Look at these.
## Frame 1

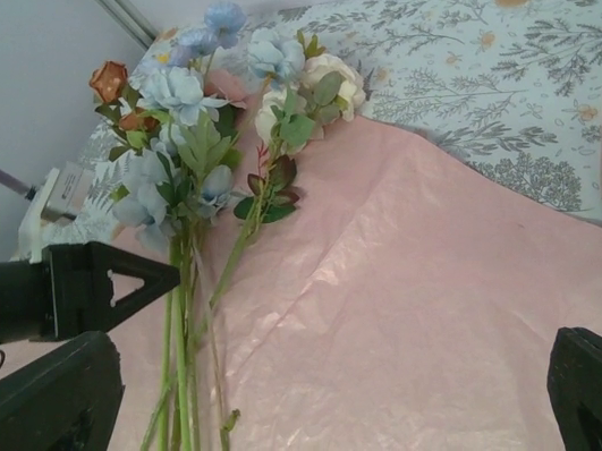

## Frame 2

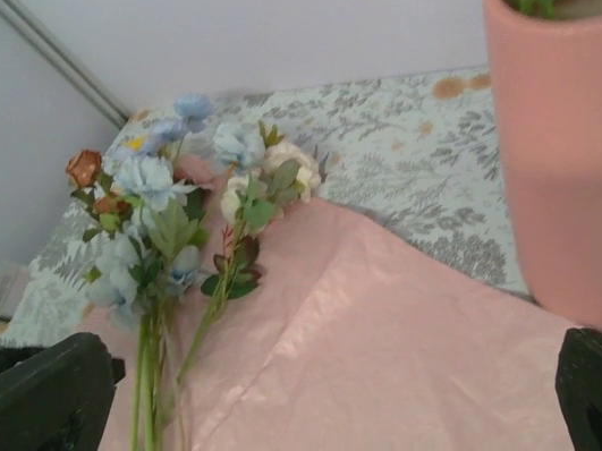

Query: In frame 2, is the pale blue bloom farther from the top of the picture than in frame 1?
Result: yes
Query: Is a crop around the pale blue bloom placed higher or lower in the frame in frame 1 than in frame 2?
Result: higher
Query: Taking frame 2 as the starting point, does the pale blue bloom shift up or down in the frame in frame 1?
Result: up
